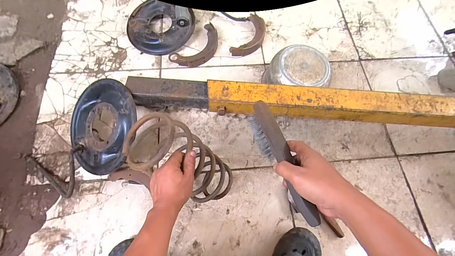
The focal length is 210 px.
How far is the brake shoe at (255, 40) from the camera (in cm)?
87.4
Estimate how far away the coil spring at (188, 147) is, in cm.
51.2
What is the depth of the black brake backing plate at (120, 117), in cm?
63.2
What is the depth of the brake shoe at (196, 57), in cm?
85.1
